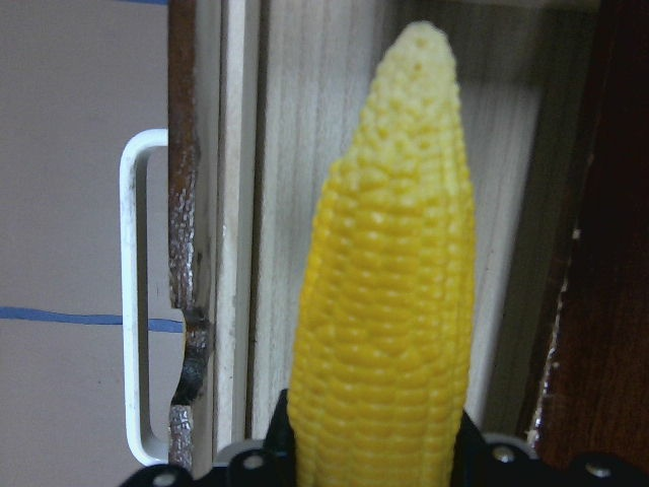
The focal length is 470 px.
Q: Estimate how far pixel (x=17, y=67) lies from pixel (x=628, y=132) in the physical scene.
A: roughly 0.382 m
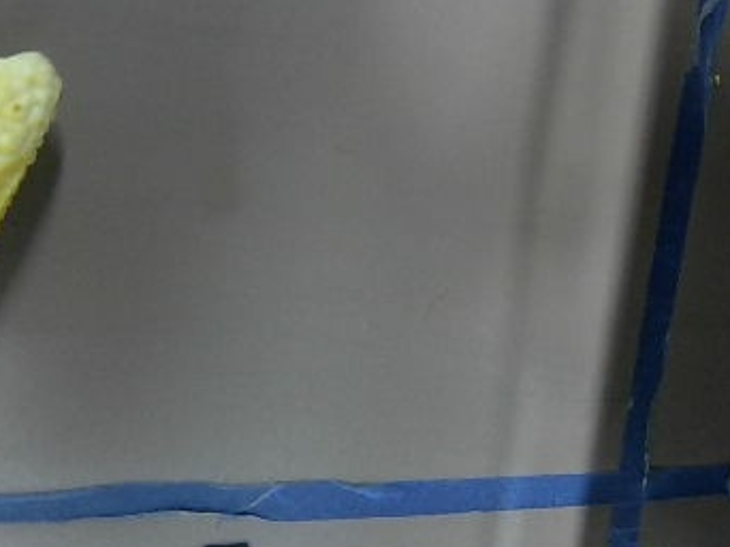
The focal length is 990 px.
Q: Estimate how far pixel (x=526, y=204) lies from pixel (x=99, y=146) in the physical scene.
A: roughly 0.110 m
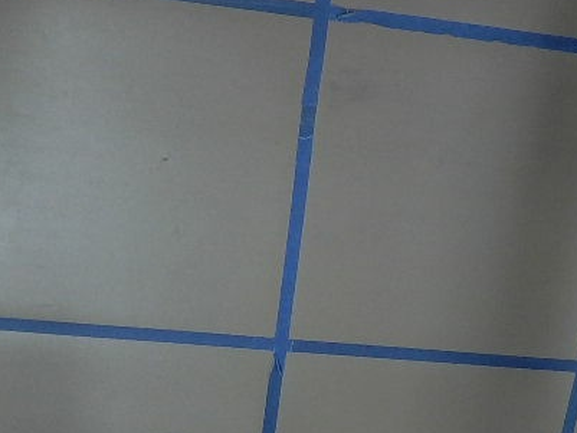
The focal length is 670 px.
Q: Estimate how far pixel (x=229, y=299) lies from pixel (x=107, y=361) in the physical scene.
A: roughly 0.099 m
